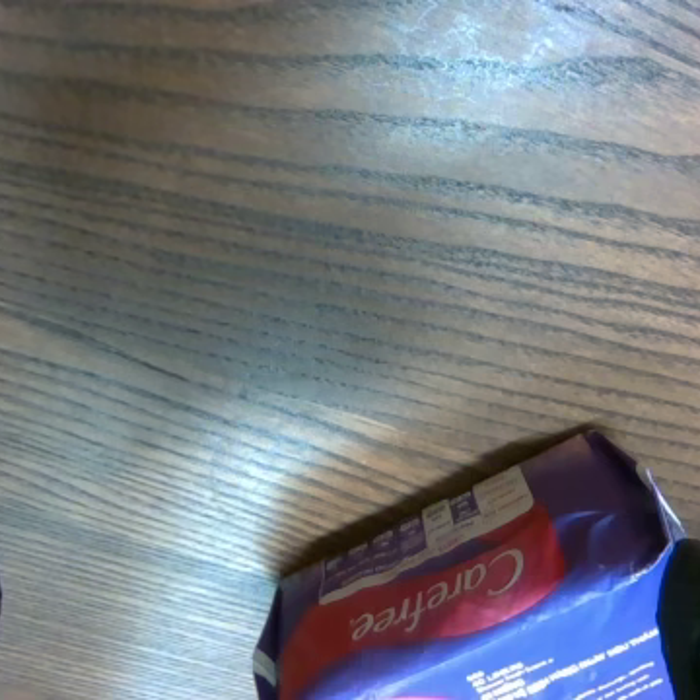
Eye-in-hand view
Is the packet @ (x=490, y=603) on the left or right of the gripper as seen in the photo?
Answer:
right
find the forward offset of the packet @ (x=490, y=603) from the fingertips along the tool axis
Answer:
0.049 metres
